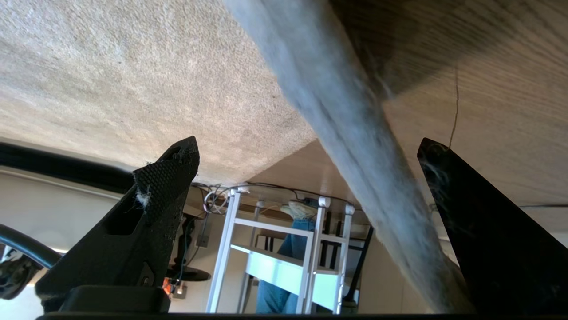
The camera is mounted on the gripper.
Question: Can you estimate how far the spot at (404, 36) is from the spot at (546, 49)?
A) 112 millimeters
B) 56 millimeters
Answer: A

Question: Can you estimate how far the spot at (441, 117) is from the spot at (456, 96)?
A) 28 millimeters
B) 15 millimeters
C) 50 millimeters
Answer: C

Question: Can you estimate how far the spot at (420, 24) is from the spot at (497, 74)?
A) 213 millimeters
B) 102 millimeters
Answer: B

